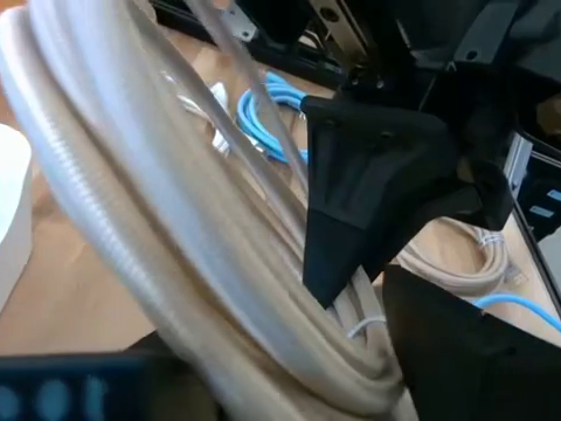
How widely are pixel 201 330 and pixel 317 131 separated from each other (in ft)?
0.338

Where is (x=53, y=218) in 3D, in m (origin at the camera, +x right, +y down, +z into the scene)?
(-0.164, 0.006, 0.277)

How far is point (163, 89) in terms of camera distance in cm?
7.5

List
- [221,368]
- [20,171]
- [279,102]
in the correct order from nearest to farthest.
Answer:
1. [221,368]
2. [20,171]
3. [279,102]

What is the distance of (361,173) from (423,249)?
0.961ft

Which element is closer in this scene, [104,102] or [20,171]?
[104,102]

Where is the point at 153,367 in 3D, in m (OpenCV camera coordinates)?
(-0.013, 0.016, 0.039)

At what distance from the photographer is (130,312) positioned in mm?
250

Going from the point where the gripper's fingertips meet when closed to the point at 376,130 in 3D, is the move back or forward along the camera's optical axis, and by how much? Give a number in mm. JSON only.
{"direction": "forward", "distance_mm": 24}

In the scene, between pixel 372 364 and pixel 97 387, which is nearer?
pixel 97 387

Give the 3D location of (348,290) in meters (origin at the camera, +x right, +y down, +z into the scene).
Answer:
(0.026, 0.031, 0.144)

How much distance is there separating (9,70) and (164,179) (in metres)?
0.036

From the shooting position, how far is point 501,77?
0.428 feet

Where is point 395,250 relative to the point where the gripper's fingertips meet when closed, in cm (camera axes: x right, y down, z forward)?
(3.4, -0.4, 4.7)

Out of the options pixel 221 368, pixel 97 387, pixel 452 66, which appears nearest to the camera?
pixel 97 387

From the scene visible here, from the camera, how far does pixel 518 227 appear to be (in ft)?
1.549

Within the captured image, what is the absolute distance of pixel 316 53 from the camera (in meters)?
0.557

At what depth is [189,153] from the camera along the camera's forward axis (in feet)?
0.246

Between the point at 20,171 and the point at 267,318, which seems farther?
the point at 20,171

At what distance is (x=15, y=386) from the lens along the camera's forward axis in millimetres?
36

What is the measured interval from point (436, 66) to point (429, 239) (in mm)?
320

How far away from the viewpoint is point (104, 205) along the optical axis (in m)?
0.070

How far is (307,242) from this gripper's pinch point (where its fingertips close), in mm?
39

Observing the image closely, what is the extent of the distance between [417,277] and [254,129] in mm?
336

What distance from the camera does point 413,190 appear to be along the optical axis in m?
0.142

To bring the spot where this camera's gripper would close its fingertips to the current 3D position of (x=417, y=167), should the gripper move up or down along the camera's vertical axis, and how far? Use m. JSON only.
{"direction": "up", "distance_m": 0.035}

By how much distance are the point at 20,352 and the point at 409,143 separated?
0.761 ft
